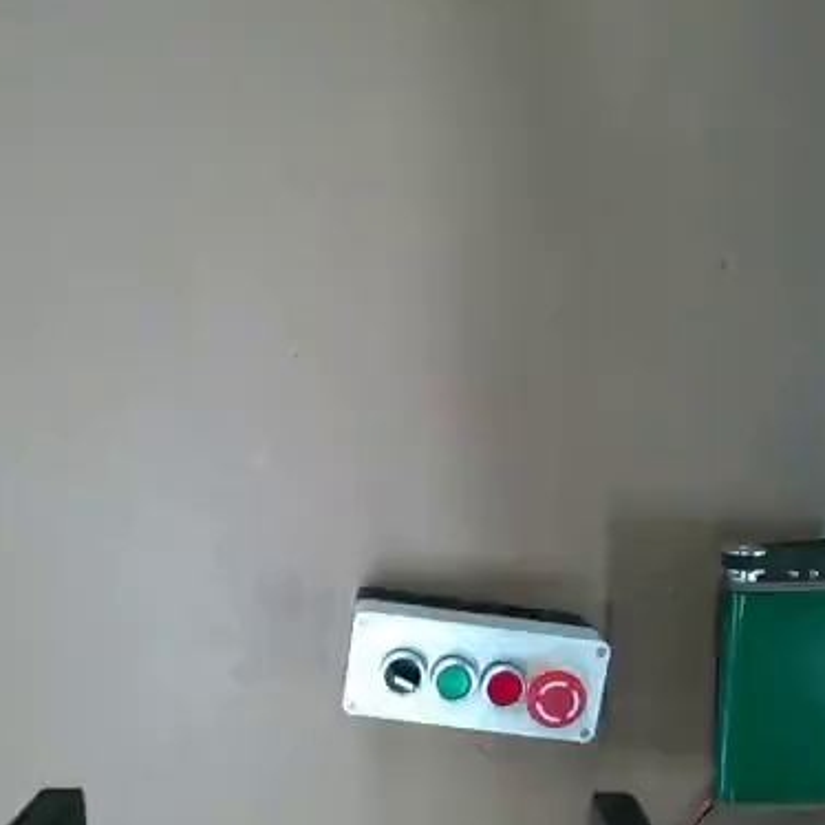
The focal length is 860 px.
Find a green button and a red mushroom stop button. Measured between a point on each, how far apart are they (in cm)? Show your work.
Green button: pixel (453, 680), depth: about 55.4 cm
Red mushroom stop button: pixel (554, 698), depth: about 54.8 cm
Difference across the image: about 6.5 cm
Depth difference = 55.4 - 54.8 = 0.6 cm
Total distance = sqrt(difference across the image^2 + depth difference^2) = sqrt(6.5^2 + 0.6^2) = 6.5 cm
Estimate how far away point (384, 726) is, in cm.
63.9
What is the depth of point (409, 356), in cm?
59.3
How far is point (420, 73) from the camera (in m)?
0.56
